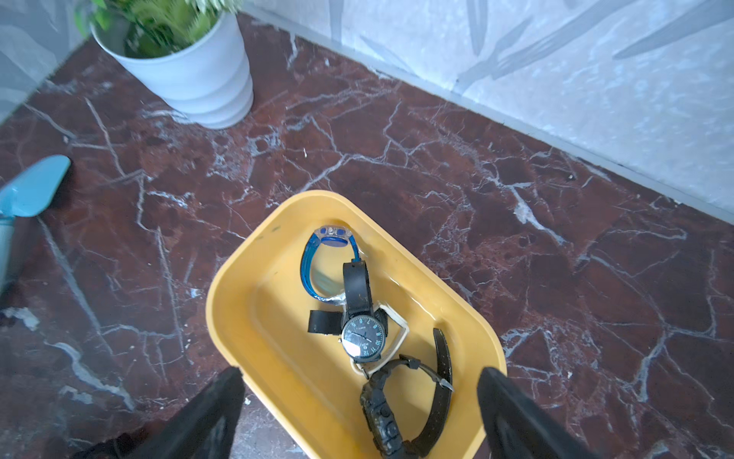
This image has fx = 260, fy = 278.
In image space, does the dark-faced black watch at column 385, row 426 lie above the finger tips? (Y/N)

N

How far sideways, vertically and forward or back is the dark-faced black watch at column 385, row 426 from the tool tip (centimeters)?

right: 2.1, down: 13.6, forward: 5.8

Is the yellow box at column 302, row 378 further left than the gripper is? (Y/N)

Y

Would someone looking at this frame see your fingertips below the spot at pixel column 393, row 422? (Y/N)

N

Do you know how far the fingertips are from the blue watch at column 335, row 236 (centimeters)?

18.3

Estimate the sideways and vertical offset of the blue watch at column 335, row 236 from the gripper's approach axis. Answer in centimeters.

left: 2.6, down: 3.7

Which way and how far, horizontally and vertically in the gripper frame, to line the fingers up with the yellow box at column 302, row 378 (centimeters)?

left: 5.8, down: 15.3

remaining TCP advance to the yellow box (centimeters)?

10.9

